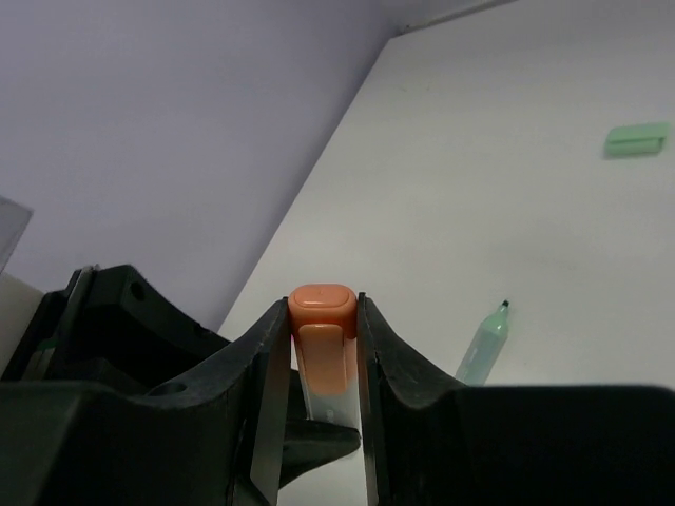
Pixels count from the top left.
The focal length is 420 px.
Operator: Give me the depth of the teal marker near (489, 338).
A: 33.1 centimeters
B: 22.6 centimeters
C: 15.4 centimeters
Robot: A
